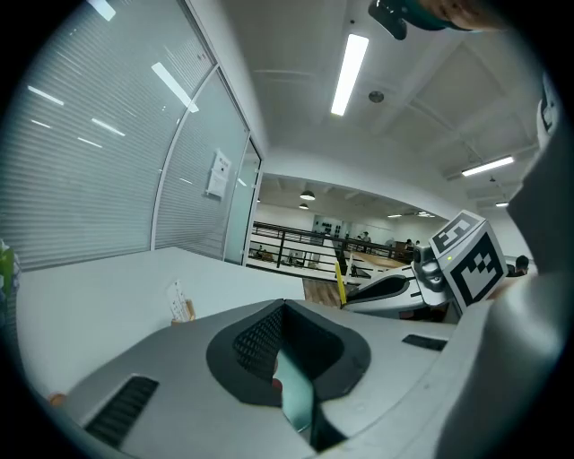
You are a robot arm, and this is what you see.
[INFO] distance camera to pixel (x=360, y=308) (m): 0.14
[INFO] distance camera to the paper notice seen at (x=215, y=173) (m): 1.28
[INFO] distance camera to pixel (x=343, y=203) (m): 4.20
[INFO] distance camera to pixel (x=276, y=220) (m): 4.26
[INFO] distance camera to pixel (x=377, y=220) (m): 4.15
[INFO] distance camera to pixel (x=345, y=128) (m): 2.71
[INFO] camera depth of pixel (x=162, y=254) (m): 0.68
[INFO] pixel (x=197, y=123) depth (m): 0.82
